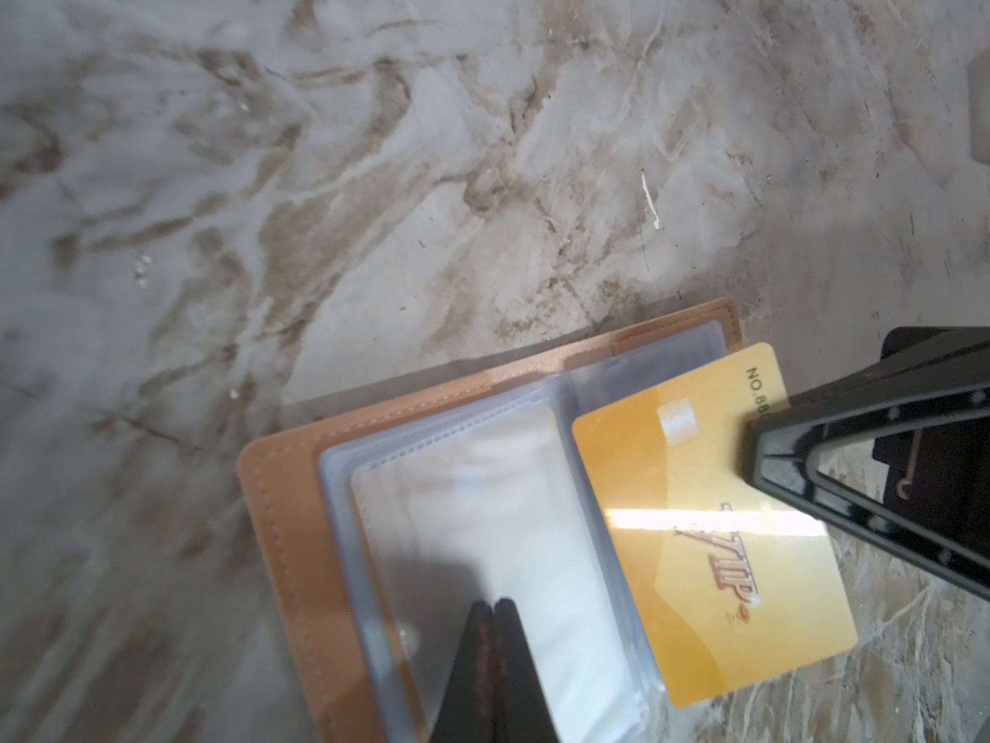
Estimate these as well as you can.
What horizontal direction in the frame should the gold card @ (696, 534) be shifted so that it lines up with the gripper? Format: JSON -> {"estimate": "left"}
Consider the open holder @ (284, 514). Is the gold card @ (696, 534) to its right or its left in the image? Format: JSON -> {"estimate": "right"}
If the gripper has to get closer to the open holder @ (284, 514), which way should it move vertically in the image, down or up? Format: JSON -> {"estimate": "up"}
